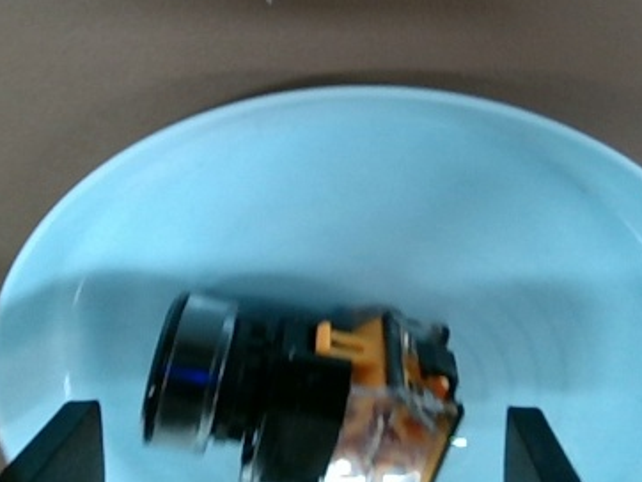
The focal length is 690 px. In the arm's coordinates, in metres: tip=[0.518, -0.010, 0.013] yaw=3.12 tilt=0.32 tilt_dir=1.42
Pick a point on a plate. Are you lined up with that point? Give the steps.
Plate: pixel (593, 303)
Spot straight below the gripper: (310, 422)
Offset right in the image ≈ 0.068 m
Offset up in the image ≈ 0.023 m
Image right, in the arm's axes = (cos(yaw), sin(yaw)) = (cos(3.12), sin(3.12)) = (-1.000, 0.022)
Image up, in the arm's axes = (-sin(yaw), cos(yaw)) = (-0.022, -1.000)
Move = offset right * image right + offset up * image up = 0.068 * (-1.000, 0.022) + 0.023 * (-0.022, -1.000) = (-0.069, -0.022) m
Goal = tip + move = (0.518, -0.010) + (-0.069, -0.022) = (0.449, -0.032) m
Distance to move = sqrt((-0.069)^2 + (-0.022)^2) = 0.072 m
Lined up (within 0.02 m)? 0.072 >= 0.02, so no
